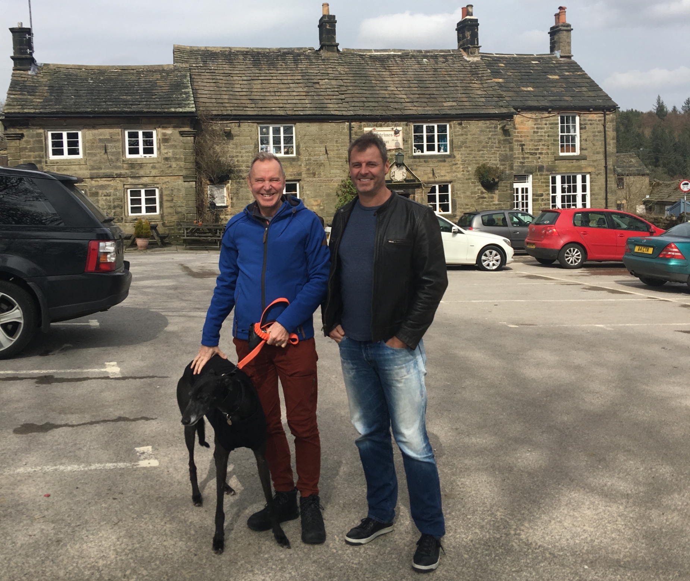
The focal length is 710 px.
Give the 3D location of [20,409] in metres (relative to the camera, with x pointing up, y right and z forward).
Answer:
(-0.97, -2.63, 5.77)

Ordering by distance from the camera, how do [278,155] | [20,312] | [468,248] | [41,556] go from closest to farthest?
[41,556] < [20,312] < [468,248] < [278,155]

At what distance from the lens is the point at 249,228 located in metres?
3.70

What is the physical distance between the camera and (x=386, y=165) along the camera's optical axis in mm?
3512

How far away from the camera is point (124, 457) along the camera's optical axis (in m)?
4.72

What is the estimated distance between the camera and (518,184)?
34281mm

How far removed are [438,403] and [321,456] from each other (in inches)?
62.6

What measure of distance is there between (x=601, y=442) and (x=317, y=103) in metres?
28.6

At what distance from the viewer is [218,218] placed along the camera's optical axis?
31438 millimetres

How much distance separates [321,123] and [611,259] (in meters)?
16.3

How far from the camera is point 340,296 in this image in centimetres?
353

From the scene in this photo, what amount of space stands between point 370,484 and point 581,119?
111 ft

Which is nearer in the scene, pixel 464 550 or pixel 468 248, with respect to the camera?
pixel 464 550

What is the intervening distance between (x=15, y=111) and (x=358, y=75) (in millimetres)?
15100

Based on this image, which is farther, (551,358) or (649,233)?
(649,233)

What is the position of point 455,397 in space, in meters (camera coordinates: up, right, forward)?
(-0.93, 0.96, 6.21)

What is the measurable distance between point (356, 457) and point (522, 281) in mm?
11952

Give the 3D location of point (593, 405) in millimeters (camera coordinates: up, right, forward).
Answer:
(-954, 2074, 5938)

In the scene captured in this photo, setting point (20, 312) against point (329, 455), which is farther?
point (20, 312)

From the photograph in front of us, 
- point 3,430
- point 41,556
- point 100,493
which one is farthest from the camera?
point 3,430

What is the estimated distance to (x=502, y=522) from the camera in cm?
373

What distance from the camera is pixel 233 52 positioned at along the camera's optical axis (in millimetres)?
34219

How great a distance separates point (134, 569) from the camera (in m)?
3.23
